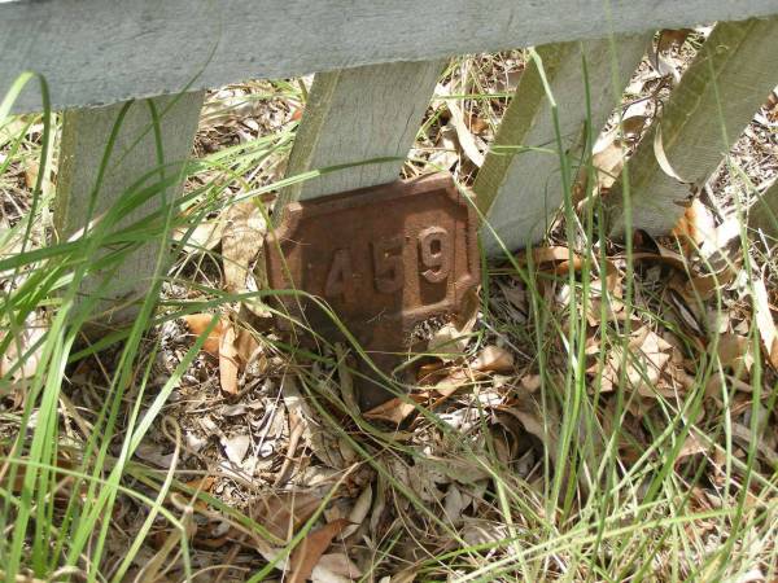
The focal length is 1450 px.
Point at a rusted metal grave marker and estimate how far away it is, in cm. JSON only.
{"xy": [376, 264], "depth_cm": 131.3}
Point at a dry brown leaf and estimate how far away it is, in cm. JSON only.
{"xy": [241, 244], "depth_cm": 136.9}
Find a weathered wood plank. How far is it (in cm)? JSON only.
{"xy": [122, 178], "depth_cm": 117.8}
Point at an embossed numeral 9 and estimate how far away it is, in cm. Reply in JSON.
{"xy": [435, 254], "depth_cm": 134.3}
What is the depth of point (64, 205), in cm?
118.3
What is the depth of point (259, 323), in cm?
132.9
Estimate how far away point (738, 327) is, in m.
1.490
